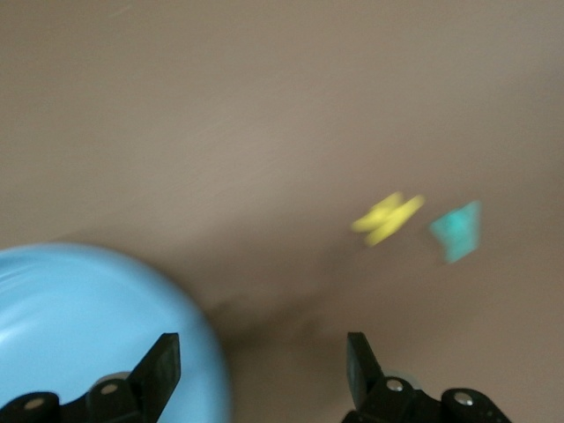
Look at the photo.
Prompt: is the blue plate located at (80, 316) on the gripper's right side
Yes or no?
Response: no

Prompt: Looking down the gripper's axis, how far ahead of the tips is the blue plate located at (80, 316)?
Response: about 4.5 centimetres

